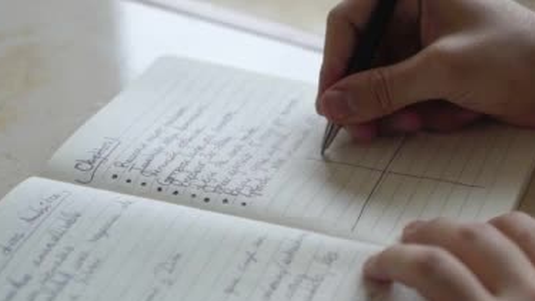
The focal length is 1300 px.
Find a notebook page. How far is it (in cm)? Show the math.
Location: (284, 157)
Endpoints: (79, 131), (524, 187)
Size in pixels = sqrt((524 - 79)**2 + (187 - 131)**2) = 449 px
Actual size ~ 19.5 cm
Depth = focal length * actual size / size in pixels = 1300 * 19.5 / 449 = 56.5 cm
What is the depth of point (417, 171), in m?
0.56
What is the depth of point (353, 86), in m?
0.58
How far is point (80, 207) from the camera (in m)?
0.53
